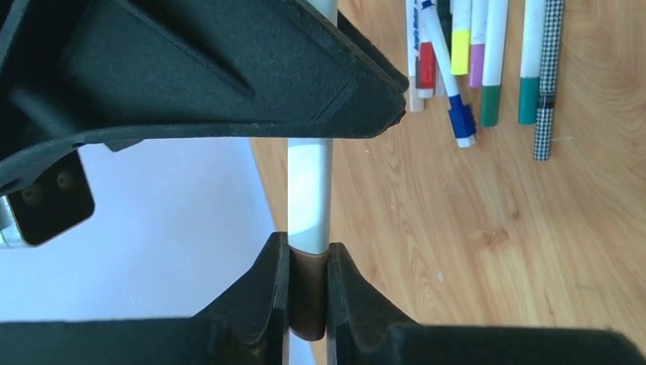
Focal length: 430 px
[request] Depth estimate for the surface at <270, 60>, please.
[reply] roughly 0.100 m
[request] What is the depth value of the surface at <185, 110>?
[reply] roughly 0.108 m
[request] From this vantage point, how far off is the surface at <358, 282>?
[reply] roughly 0.101 m
[request] When you look at this picture and think about how far things are from the camera, which would you say is nearer, the surface at <66, 144> or the surface at <54, 254>?
[reply] the surface at <66, 144>
[request] Range to the surface at <458, 52>?
[reply] roughly 0.310 m
[request] I'd like the distance from the camera to the surface at <452, 10>.
[reply] roughly 0.313 m
